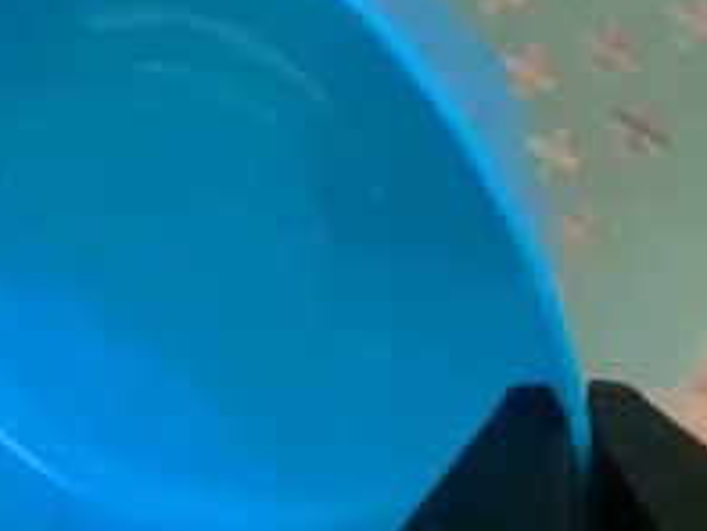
**Question:** Distance of the spot at pixel (479, 321) from the lens in cm? Roughly is fine.
**Answer:** 14 centimetres

**Question:** Please tell me the depth of the spot at pixel (479, 238) as seen from the camera. (Unit: cm) Roughly is fine.
**Answer:** 13 centimetres

**Question:** Report the depth value at the spot at pixel (5, 270). (Unit: cm) Roughly is fine.
**Answer:** 16 centimetres

**Question:** camera to the spot at pixel (52, 292) distance pls
(Unit: cm) Roughly is fine.
**Answer:** 16 centimetres

**Question:** Give me the depth of the spot at pixel (105, 349). (Unit: cm) Roughly is fine.
**Answer:** 16 centimetres

